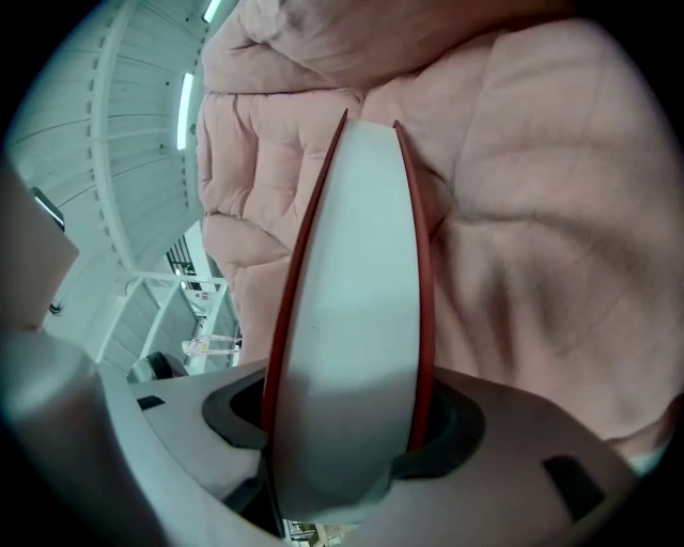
How far does the camera sit from the spot at pixel (223,332) in millimetres?

1003 mm

how far between the spot at pixel (235,292) and the spot at pixel (252,144)
(in millimetres)

365 mm

Which is further into the scene, the spot at pixel (241,218) or the spot at pixel (358,298)?

The spot at pixel (241,218)

Depth reading at the spot at pixel (260,189) in millimetres?

358 mm

